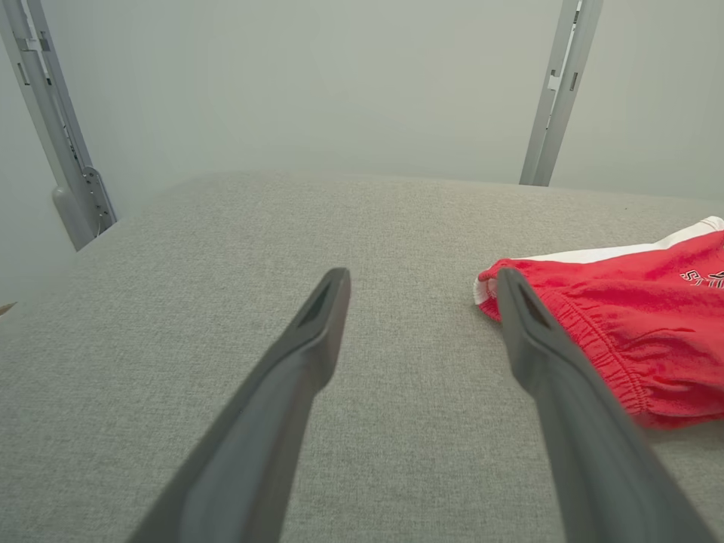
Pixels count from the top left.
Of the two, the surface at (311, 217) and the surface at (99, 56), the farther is the surface at (99, 56).
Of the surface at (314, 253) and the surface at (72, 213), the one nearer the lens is the surface at (314, 253).
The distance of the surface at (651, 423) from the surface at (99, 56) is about 101cm.
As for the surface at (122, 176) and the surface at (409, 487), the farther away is the surface at (122, 176).
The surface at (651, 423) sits 18cm from the camera.
